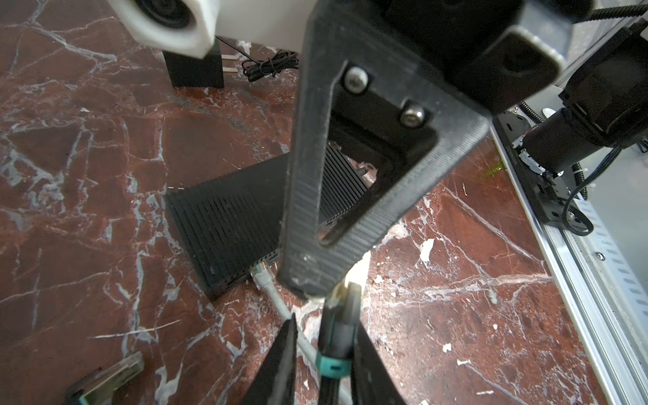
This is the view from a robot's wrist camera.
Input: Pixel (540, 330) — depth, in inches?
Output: Around 8.1 inches.
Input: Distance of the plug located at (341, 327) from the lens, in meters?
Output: Around 0.078 meters.
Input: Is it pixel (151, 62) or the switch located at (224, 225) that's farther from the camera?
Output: Pixel (151, 62).
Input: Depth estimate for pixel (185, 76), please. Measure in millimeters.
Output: Around 221 millimeters.
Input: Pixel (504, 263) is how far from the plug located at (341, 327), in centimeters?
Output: Around 23.4 centimeters.
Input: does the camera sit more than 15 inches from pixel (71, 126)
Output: No.
